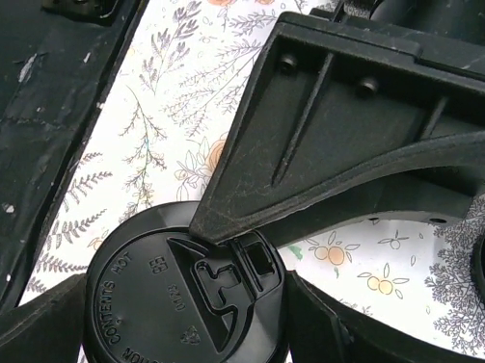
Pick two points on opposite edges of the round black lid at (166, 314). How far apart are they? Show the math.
True span ~ 7.3 cm
Opposite edges: (86, 314), (283, 314)
Apparent span = 283 - 86 = 197 px
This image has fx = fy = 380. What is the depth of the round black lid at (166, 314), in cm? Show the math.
Depth = focal length * true span / apparent span = 380 * 7.3 / 197 = 14.1 cm
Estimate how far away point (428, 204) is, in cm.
18.4
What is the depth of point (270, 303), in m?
0.139
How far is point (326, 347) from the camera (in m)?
0.100
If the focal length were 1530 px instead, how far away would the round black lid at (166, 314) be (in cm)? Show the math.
Depth = focal length * true span / apparent span = 1530 * 7.3 / 197 = 56.7 cm
